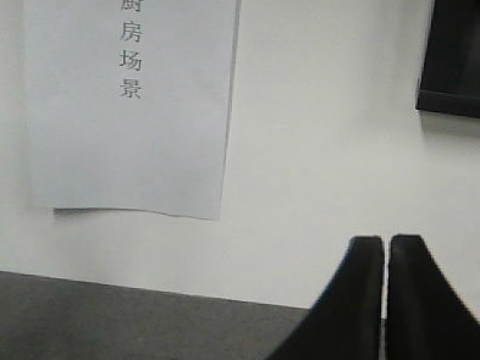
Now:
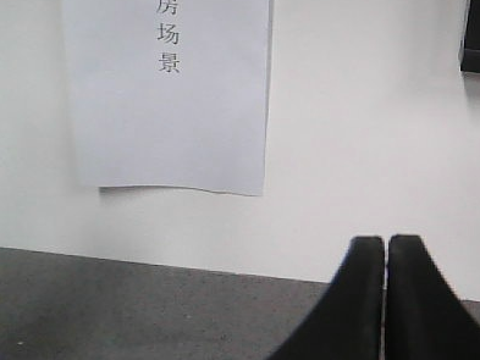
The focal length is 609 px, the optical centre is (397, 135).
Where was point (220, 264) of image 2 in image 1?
[174, 285]
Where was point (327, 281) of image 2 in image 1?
[281, 305]
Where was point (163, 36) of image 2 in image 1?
[125, 62]
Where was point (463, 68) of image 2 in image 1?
[418, 108]
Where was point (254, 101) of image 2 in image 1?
[215, 129]
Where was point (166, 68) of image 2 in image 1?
[127, 94]
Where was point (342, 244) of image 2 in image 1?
[297, 269]
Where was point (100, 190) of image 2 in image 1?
[55, 212]
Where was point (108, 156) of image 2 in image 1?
[64, 177]
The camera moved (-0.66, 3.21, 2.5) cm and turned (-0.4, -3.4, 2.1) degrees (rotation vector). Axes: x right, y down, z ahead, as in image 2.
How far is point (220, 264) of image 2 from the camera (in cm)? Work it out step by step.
In image 1: (174, 285)
Lens distortion: small
Without the rotation = (174, 285) rotated by (0.4, 3.4, -2.1) degrees = (220, 285)
Disparity in y = 285 - 264 = 21 px
Pixels from centre = 285 - 135 = 150 px
Depth = (focal length * move down - pixels from centre * move ahead) / disparity = (609 * 3.21 - 150 * 2.5) / 21 = (1954.89 - 375) / 21 = 1579.89 / 21 = 75.2 cm
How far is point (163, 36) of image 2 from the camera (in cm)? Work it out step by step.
In image 1: (125, 62)
Lens distortion: small
Without the rotation = (125, 62) rotated by (0.4, 3.4, -2.1) degrees = (165, 69)
Disparity in y = 69 - 36 = 33 px
Pixels from centre = 69 - 135 = -66 px
Depth = (focal length * move down - pixels from centre * move ahead) / disparity = (609 * 3.21 - (-66) * 2.5) / 33 = (1954.89 - (-165)) / 33 = 2119.89 / 33 = 64.2 cm
